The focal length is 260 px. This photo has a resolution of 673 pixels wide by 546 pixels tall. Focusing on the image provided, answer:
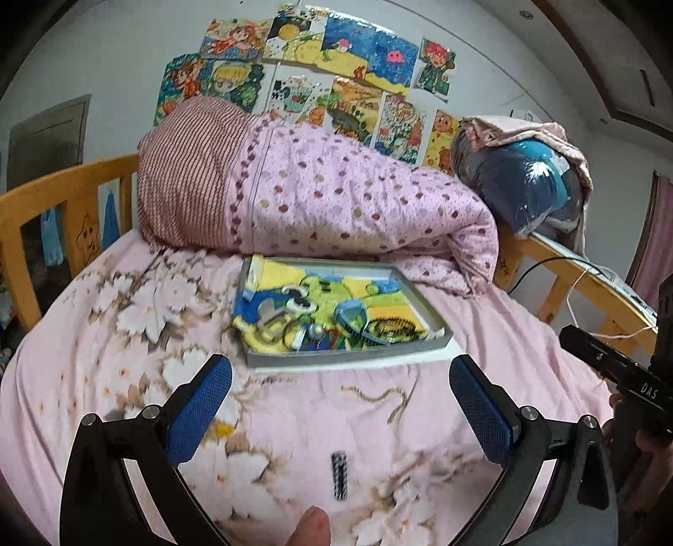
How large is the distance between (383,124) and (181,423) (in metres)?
1.390

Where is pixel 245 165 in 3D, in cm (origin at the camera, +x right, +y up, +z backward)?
(-19.5, 25.0, -48.4)

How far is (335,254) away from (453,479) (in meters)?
0.505

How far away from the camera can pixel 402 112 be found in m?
1.106

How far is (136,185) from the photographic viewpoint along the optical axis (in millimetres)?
525

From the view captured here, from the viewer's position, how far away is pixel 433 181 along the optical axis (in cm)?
60.4

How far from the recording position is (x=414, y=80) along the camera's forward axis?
1.012m

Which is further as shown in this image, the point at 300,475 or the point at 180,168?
the point at 180,168

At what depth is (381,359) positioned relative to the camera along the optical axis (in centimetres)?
39.0

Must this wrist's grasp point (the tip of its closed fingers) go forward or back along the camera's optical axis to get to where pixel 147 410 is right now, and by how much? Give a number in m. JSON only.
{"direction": "back", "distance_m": 0.069}

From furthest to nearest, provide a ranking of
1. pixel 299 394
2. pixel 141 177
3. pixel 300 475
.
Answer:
1. pixel 141 177
2. pixel 299 394
3. pixel 300 475

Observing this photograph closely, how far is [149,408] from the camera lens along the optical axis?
0.205 ft

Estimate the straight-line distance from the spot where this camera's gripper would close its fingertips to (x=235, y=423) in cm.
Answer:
19.4

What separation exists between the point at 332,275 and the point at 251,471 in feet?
1.428

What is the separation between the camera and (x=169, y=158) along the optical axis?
0.432 m

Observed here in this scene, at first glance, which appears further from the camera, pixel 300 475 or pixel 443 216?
pixel 443 216

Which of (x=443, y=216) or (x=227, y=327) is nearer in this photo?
(x=227, y=327)

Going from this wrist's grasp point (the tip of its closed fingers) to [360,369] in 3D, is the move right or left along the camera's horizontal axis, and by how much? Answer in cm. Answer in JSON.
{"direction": "right", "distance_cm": 3.3}

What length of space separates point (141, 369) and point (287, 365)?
20.2 cm

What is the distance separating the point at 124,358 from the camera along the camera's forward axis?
0.246m

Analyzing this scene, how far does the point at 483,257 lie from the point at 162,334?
71.5cm

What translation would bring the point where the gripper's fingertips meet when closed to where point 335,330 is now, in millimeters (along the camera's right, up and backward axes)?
(-3, -44, -293)

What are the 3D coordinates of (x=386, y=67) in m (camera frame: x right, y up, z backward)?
(0.248, 1.091, -0.951)

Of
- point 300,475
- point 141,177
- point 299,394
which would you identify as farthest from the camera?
point 141,177

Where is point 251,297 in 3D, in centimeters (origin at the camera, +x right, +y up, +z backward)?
(-14.6, -2.5, -42.1)

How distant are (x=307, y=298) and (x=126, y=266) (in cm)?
38.5

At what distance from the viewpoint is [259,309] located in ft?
1.186
